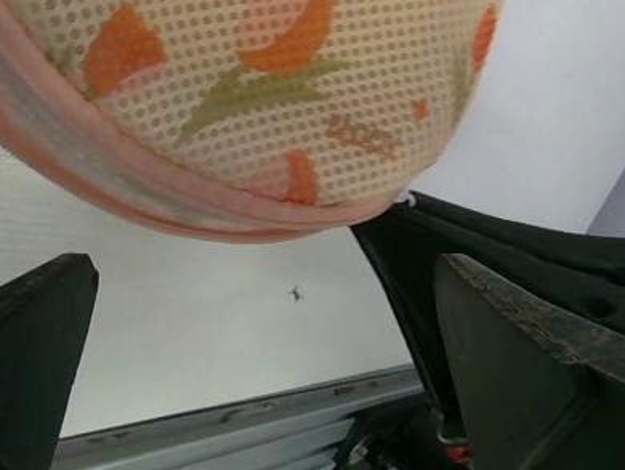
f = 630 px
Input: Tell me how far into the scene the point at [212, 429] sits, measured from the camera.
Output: Around 14.0in.
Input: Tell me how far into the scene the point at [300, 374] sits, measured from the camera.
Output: Around 15.6in.
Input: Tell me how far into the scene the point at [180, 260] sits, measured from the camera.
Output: Around 10.2in.
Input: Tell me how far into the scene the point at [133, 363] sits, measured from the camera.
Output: Around 10.7in.
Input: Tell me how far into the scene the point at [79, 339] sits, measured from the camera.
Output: Around 5.6in.
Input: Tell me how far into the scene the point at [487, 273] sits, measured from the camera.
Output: Around 5.0in.
